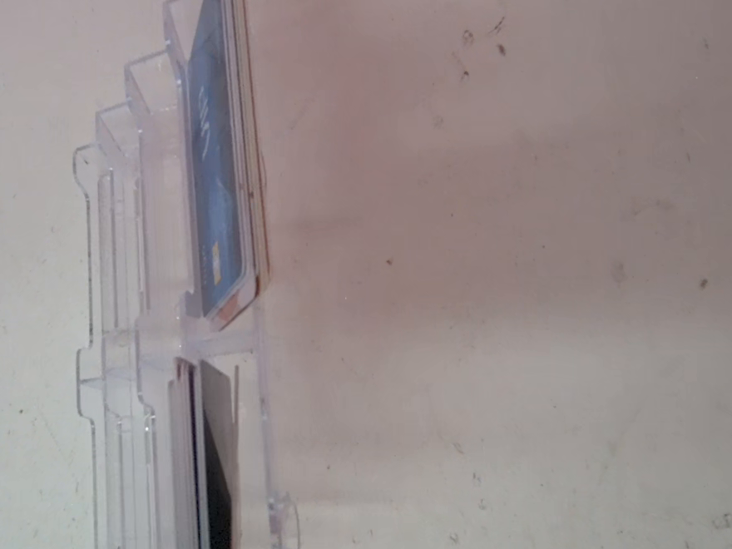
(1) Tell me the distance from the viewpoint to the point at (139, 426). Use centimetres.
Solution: 23.8
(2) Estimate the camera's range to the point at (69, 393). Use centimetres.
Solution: 24.3
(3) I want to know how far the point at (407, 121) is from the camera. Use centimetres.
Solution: 26.0
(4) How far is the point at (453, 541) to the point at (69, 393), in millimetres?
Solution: 179
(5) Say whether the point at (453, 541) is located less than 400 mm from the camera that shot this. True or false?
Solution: True
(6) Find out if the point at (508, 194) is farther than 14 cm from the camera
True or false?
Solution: True
